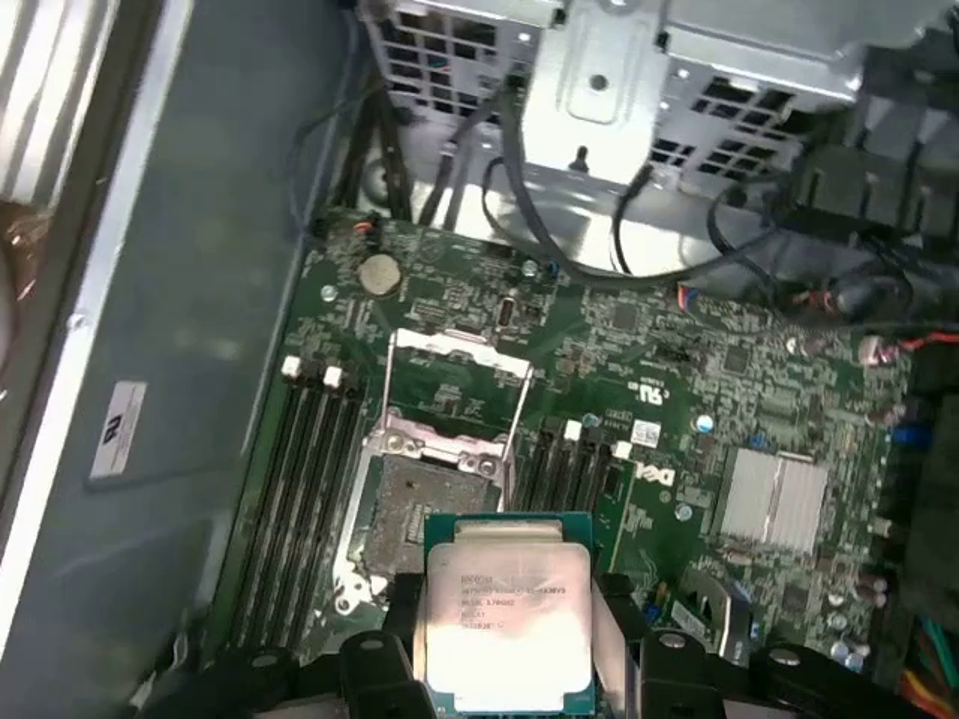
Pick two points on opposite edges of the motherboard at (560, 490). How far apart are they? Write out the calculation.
True size ≈ 30.5 cm
Edges: (259, 425), (873, 558)
Size in pixels = √((873 - 259)² + (558 - 425)²) = 628 px
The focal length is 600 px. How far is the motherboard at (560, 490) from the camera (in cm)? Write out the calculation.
Distance from the camera = focal length · true size / size in pixels = 600 · 30.5 / 628 = 29.1 cm
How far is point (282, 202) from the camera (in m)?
0.263
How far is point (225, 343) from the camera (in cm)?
24.2
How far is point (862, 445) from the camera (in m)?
0.287
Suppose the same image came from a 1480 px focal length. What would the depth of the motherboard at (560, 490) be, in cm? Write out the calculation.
Distance from the camera = focal length · true size / size in pixels = 1480 · 30.5 / 628 = 71.9 cm
